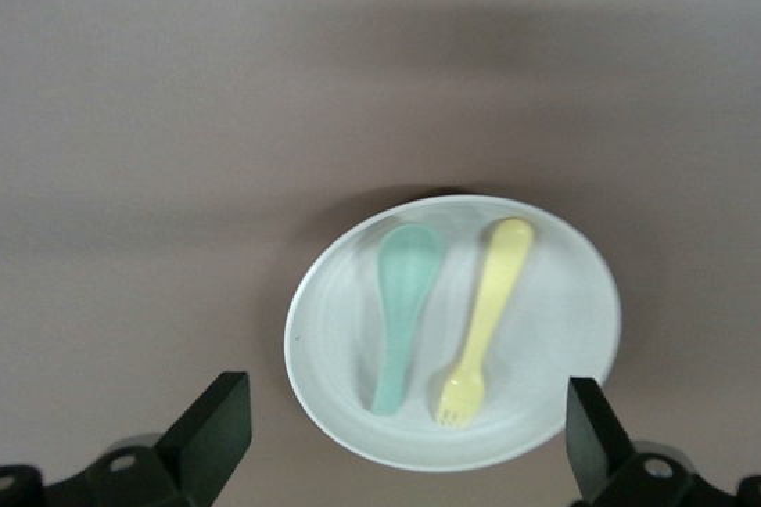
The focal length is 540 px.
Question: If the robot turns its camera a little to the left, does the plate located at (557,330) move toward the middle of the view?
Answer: No.

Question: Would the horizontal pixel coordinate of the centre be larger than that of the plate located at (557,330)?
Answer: No.

